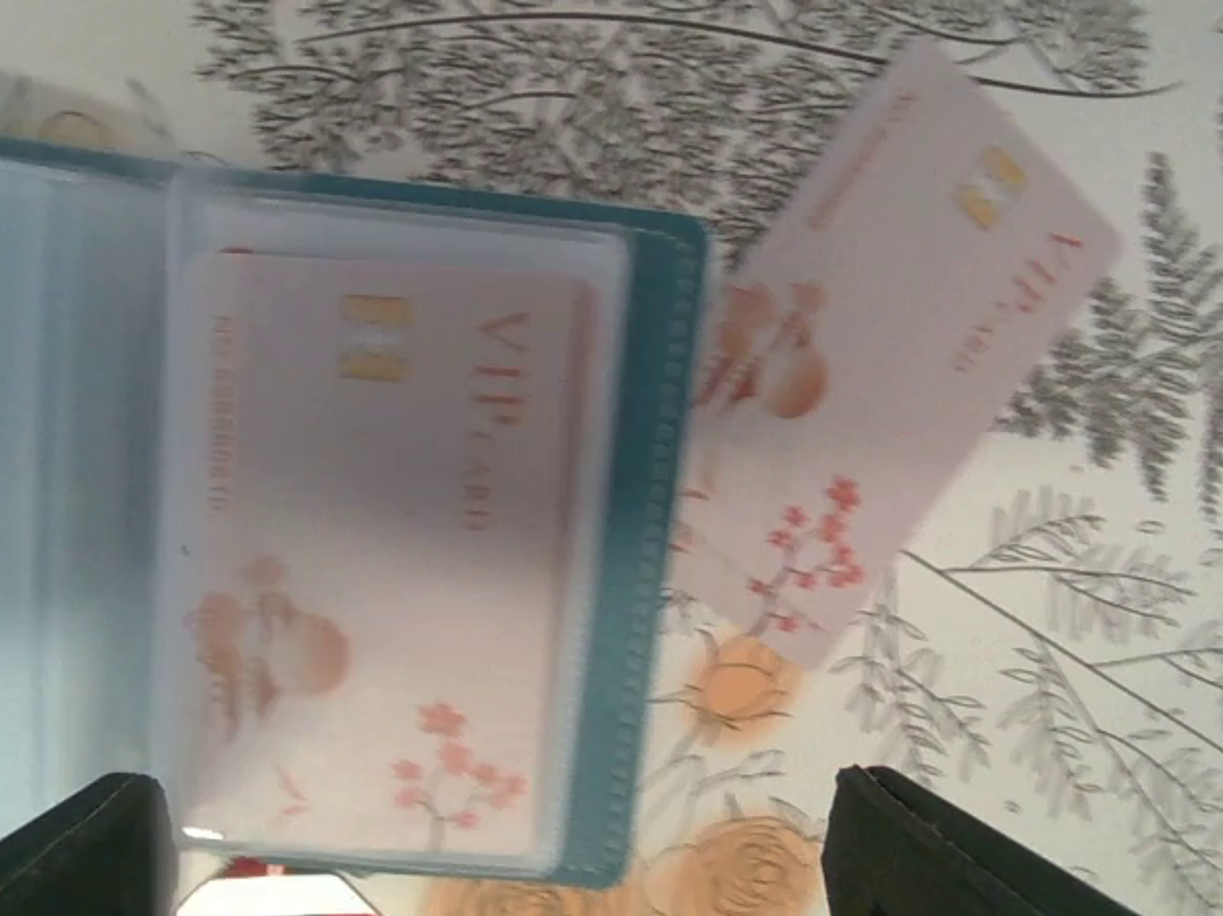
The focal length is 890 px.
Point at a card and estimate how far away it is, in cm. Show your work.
Pixel: (910, 285)
Endpoints: (687, 591), (1021, 132)
Apparent span = sqrt((1021 - 687)**2 + (591 - 132)**2) = 568 px
True span ~ 9.5 cm
Distance from the camera = focal length * true span / apparent span = 890 * 9.5 / 568 = 14.9 cm
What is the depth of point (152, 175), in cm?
12.7
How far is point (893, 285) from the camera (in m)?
0.15
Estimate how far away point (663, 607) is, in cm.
15.2
